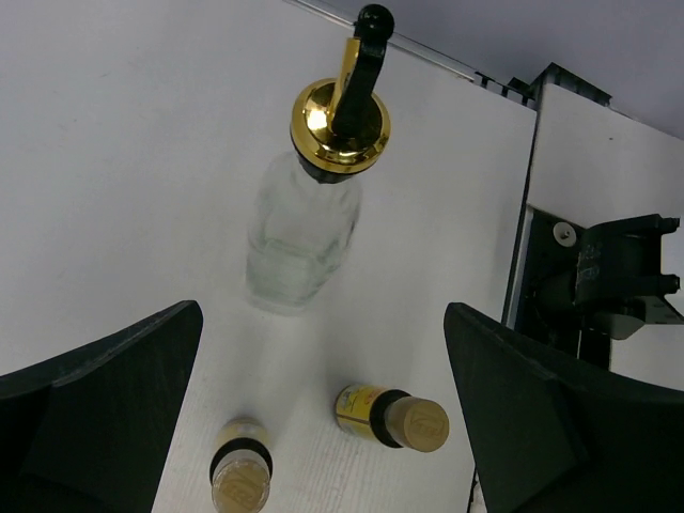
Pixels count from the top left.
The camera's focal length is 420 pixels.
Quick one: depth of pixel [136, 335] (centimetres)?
~11.0 centimetres.

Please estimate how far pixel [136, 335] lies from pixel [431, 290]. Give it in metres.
~0.339 metres.

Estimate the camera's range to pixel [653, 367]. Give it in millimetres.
~449 millimetres.

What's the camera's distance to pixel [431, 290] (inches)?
~16.4 inches.

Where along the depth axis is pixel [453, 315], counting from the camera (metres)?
~0.141 metres.

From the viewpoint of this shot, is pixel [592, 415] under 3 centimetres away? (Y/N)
N.

